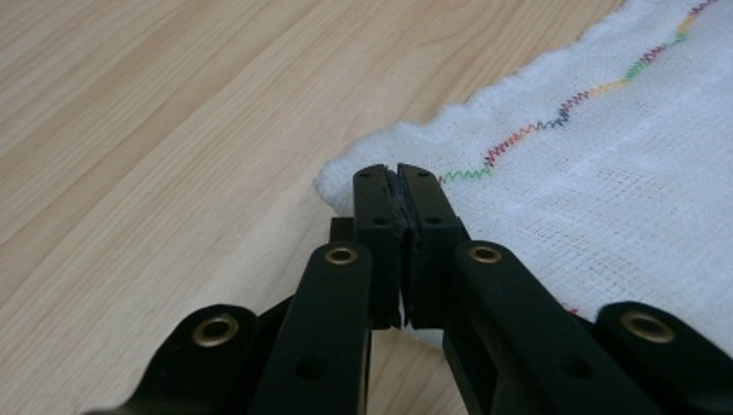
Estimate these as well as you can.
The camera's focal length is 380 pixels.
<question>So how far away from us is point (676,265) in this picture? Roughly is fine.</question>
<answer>around 10 centimeters</answer>
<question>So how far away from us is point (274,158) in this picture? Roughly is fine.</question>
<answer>around 14 centimeters</answer>
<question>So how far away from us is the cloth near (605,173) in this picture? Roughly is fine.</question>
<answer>around 11 centimeters</answer>
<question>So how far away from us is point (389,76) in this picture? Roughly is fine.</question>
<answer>around 15 centimeters</answer>
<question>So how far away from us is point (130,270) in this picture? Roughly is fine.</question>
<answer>around 13 centimeters</answer>
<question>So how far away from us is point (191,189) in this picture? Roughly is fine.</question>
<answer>around 14 centimeters</answer>
